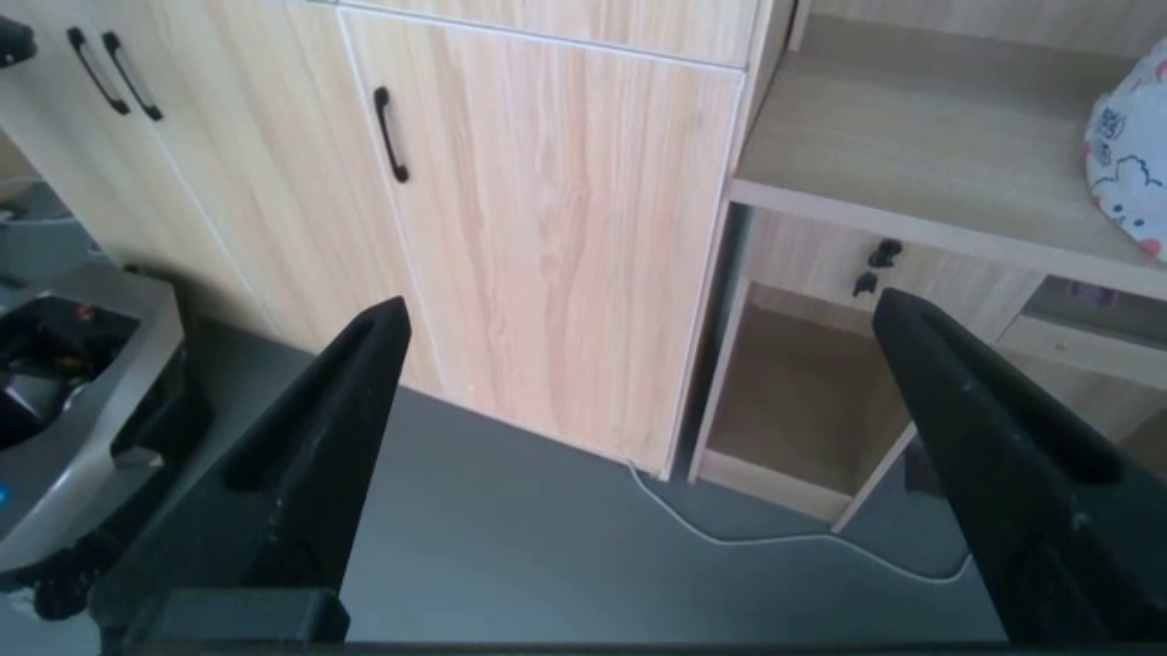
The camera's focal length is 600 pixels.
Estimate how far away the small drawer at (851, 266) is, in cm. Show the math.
Real size ≈ 26.8 cm
Endpoints: (748, 242), (1020, 307)
Size in the image = √((1020 − 748)² + (307 − 242)²) = 280 px
Depth = focal length × real size / size in the image = 600 × 26.8 / 280 = 57.4 cm
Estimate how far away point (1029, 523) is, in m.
0.08
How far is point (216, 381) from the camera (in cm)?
117.8
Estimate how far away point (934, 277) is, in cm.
59.5
